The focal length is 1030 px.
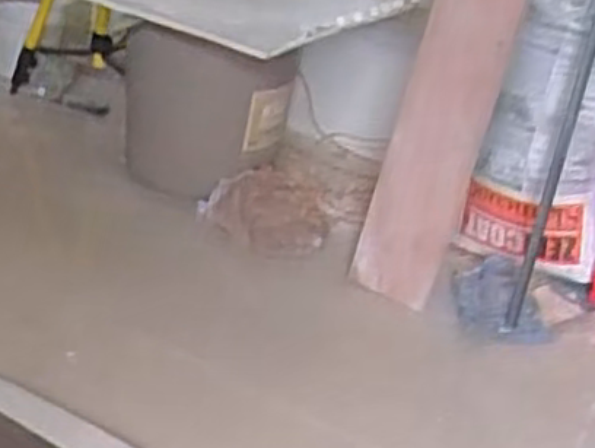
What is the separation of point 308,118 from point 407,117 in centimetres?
52.0

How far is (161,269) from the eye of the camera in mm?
1394

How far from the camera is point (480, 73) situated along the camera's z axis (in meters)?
1.26

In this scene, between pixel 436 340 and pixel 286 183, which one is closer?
pixel 436 340

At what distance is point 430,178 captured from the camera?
133.6 centimetres

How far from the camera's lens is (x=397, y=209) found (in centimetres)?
136.4

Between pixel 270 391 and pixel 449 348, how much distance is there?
0.25 m

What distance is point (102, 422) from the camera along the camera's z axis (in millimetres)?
1144

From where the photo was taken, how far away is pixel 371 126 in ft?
6.84

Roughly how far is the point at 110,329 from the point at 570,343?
592 mm

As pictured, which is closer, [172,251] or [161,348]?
[161,348]

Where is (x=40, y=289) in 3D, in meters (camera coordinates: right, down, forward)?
(-0.337, 0.086, 1.356)

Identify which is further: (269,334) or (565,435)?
(269,334)

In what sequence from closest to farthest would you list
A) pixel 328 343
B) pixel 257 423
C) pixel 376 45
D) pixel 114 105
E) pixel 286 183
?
pixel 257 423, pixel 328 343, pixel 286 183, pixel 114 105, pixel 376 45

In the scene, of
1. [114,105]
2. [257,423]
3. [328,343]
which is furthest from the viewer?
[114,105]

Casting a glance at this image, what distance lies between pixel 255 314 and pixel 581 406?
428 mm

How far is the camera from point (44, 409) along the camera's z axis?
3.598 ft

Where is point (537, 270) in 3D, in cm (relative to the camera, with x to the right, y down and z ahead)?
(33.6, 6.5, 144.2)

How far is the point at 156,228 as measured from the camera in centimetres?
143.8

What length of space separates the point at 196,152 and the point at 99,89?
0.26 metres

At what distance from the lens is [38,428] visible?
3.496ft

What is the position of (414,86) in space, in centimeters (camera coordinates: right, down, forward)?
(15.0, -17.5, 130.5)

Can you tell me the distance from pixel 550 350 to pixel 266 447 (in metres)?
0.41
